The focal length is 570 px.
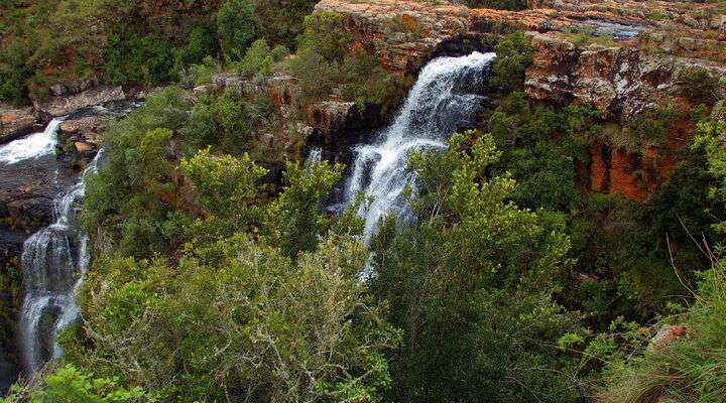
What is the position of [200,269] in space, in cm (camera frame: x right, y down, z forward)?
(-253, 106, 879)

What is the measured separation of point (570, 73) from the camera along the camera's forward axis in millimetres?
17859

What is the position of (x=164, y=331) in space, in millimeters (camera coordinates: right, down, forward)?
(-2849, 1878, 8141)

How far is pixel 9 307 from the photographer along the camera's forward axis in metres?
22.3

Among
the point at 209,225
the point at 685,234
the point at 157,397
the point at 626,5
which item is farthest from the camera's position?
the point at 626,5

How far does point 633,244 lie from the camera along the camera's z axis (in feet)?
49.4

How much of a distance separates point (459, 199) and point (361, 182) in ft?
32.6

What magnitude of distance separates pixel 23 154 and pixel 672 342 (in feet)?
97.1

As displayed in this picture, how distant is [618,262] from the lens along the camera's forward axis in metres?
15.3

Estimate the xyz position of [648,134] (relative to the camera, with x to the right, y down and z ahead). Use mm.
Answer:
(7858, -1843, 15562)

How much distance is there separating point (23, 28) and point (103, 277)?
31636 mm

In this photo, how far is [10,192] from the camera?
79.4 ft

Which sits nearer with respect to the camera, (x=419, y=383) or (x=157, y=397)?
(x=157, y=397)

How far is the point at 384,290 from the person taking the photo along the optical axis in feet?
31.1

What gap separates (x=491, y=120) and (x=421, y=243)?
9923 millimetres

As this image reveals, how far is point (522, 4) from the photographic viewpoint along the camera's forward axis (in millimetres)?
29078

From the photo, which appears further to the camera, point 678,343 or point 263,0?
point 263,0

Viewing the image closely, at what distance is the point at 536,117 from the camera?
1808 centimetres

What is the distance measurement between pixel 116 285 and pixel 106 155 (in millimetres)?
19286

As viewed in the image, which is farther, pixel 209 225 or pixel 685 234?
pixel 685 234

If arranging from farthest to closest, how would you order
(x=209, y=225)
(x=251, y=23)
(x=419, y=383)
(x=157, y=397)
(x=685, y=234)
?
(x=251, y=23)
(x=685, y=234)
(x=209, y=225)
(x=419, y=383)
(x=157, y=397)

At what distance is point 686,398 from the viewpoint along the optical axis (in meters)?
5.37

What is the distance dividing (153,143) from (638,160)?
651 inches
